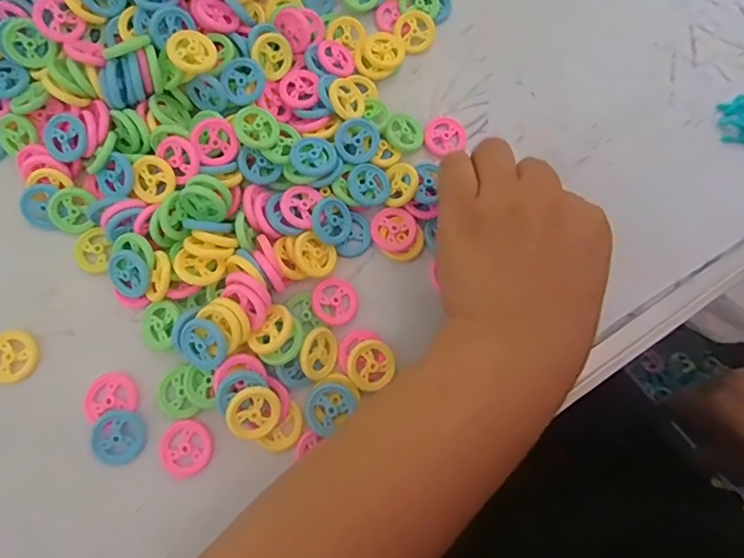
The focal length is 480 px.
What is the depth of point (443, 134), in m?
0.335
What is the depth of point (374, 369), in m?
0.286
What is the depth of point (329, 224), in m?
0.302
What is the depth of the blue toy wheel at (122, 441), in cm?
27.4
